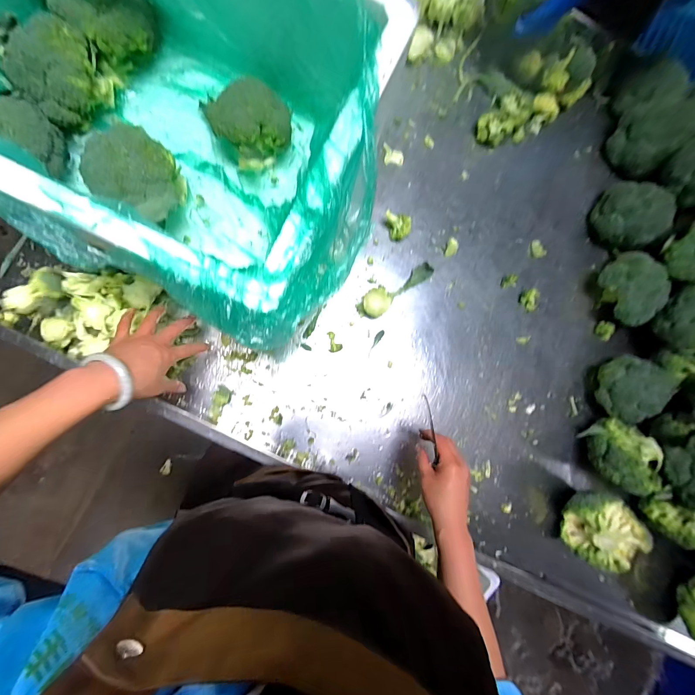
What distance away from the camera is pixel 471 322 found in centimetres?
63.9

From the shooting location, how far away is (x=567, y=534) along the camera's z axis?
1.989ft

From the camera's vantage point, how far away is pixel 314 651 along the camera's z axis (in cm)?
15.9

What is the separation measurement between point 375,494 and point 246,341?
15.57 inches

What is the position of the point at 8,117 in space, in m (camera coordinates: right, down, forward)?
(-0.456, -0.309, 0.435)

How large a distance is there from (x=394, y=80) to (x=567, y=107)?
348mm

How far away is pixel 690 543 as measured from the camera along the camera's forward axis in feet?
1.93

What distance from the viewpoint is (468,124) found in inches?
25.45

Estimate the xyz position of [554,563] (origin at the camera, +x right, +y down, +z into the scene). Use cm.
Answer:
(39.4, 41.1, 61.5)

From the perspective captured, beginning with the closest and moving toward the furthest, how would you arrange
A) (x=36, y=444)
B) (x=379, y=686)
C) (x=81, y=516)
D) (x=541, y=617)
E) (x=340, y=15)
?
(x=379, y=686) < (x=36, y=444) < (x=340, y=15) < (x=81, y=516) < (x=541, y=617)

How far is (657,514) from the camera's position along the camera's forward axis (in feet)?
2.01

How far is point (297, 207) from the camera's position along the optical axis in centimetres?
35.0

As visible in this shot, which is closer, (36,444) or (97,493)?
(36,444)

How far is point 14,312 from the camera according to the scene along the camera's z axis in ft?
1.73

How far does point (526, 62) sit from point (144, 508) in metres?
1.63

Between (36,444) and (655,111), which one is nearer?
(36,444)

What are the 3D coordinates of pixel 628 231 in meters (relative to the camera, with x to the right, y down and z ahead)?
(0.527, -0.217, 0.608)

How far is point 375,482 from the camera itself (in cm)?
60.2

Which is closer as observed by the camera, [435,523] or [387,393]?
[435,523]

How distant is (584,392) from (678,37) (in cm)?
75.8

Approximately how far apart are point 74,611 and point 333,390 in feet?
1.49

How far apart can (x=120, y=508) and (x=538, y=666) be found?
177.6cm

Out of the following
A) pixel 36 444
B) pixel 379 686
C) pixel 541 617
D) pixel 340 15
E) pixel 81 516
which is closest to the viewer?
pixel 379 686
